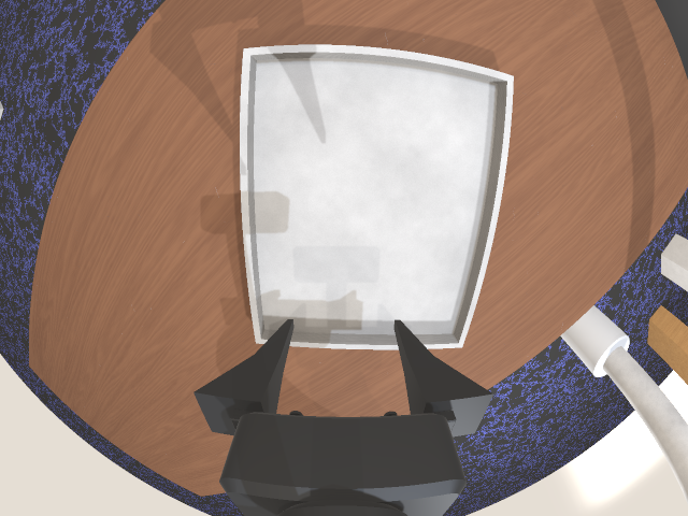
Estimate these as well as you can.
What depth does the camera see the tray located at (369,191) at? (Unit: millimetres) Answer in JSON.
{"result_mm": 227}
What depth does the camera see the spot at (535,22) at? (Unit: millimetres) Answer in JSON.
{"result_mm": 160}
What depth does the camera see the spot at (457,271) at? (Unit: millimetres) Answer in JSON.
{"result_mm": 256}
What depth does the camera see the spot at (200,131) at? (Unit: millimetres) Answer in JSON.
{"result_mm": 206}
